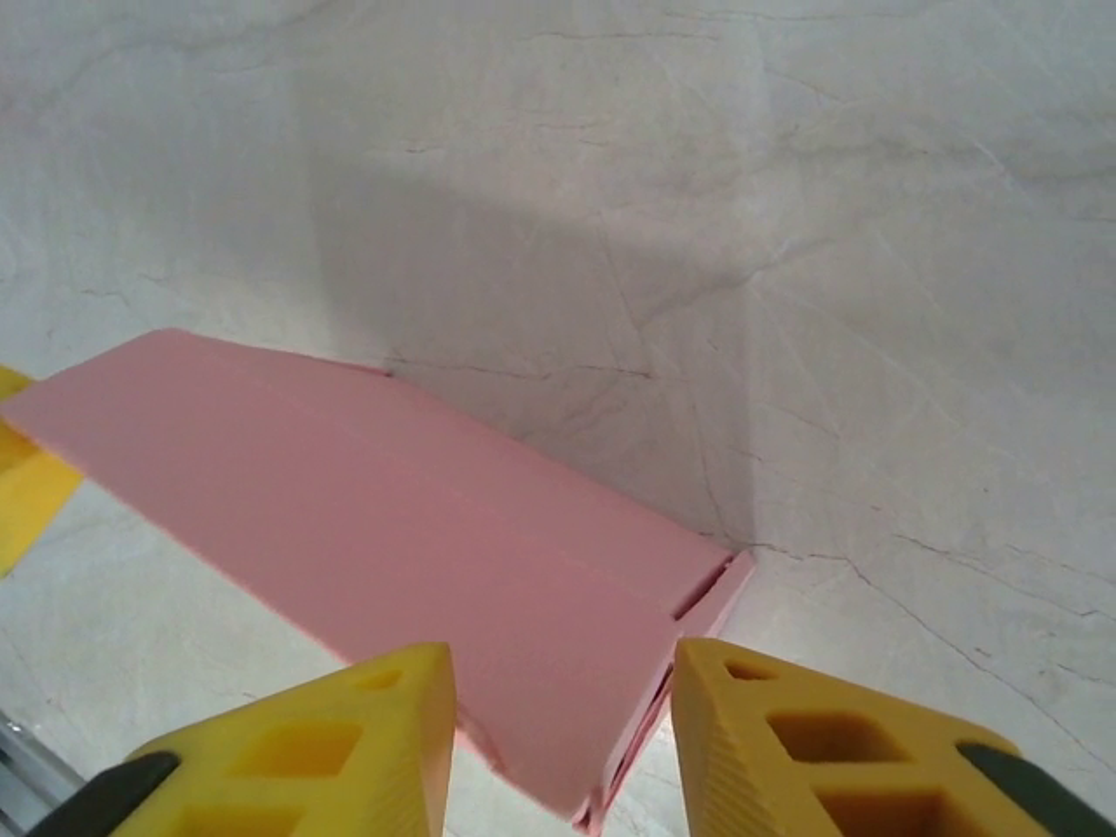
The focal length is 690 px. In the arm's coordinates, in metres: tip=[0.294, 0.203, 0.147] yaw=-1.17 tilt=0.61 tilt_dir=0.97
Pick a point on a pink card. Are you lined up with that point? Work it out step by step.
Pink card: pixel (393, 523)
Spot straight below the gripper: (624, 622)
Gap right in the image ≈ -0.047 m
Gap up in the image ≈ 0.017 m
Image right, in the arm's axes = (cos(yaw), sin(yaw)) = (cos(-1.17), sin(-1.17)) = (0.390, -0.921)
Image up, in the arm's axes = (-sin(yaw), cos(yaw)) = (0.921, 0.390)
Move = gap right × image right + gap up × image up = -0.047 × (0.390, -0.921) + 0.017 × (0.921, 0.390) = (-0.003, 0.050) m
New position = tip + move = (0.294, 0.203) + (-0.003, 0.050) = (0.291, 0.253) m
Length of the move = √((-0.003)² + 0.050²) = 0.050 m
Lined up (within 0.02 m)? 0.050 ≥ 0.02, so no
